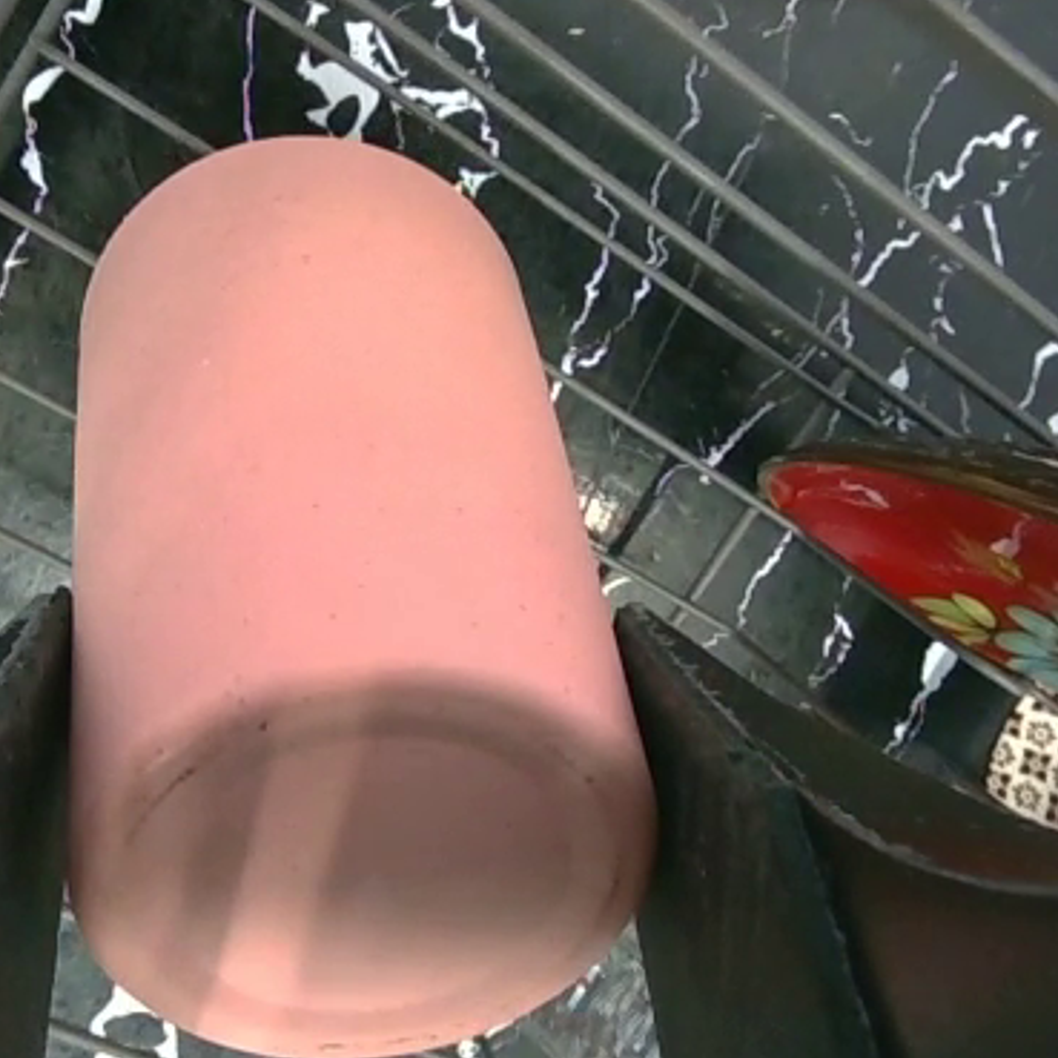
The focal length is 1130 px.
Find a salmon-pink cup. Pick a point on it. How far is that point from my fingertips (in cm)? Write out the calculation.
Where the fingertips would meet: pixel (356, 620), depth ≈ 14.9 cm
Salmon-pink cup: pixel (368, 818), depth ≈ 10.6 cm
Ahead = object depth − fingertip depth = 10.6 − 14.9 = -4.3 cm
Right of the fingertips ≈ 0.2 cm
Down from the fingertips ≈ 1.3 cm
Total distance = √(ahead² + right² + down²) = √((-4.3)² + 0.2² + 1.3²) = 4.5 cm
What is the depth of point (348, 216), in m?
0.15
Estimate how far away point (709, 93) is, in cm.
26.8
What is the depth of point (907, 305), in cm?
29.3
